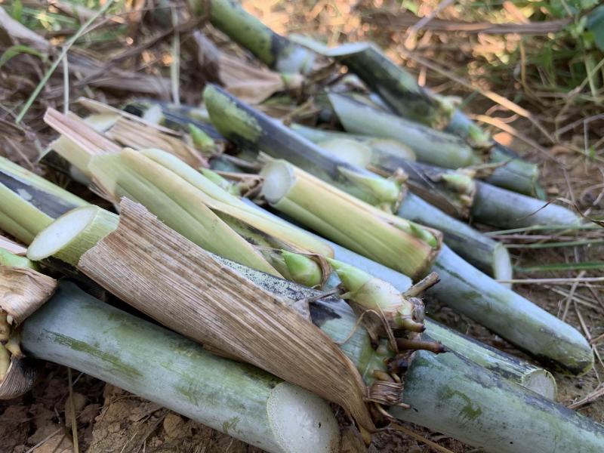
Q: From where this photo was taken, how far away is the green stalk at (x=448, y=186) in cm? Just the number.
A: 51.6
